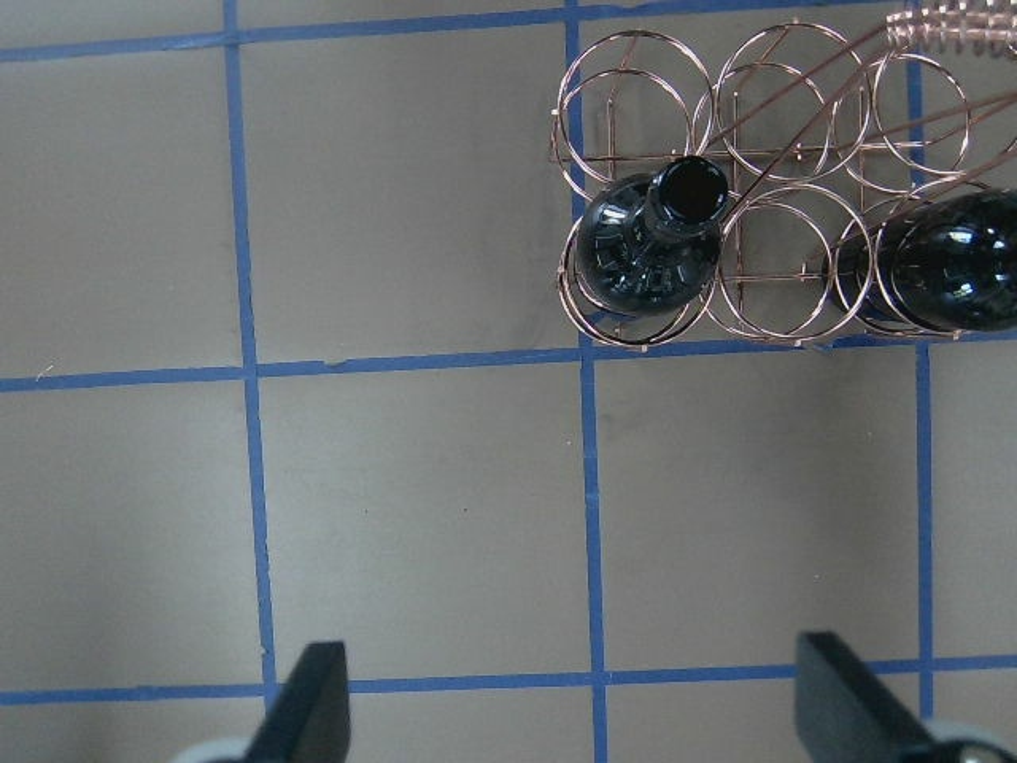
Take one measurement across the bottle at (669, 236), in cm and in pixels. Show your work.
Actual span ≈ 6.9 cm
Edge pixels: (580, 225), (720, 243)
Span in pixels = √((720 − 580)² + (243 − 225)²) = 141 px
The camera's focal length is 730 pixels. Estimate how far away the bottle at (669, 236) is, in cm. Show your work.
Depth = focal length × actual span ÷ span in pixels = 730 × 6.9 ÷ 141 = 35.7 cm
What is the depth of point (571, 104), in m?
0.52
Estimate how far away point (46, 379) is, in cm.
53.8
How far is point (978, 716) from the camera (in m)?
0.53
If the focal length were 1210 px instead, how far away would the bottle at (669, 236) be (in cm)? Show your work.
Depth = focal length × actual span ÷ span in pixels = 1210 × 6.9 ÷ 141 = 59.2 cm
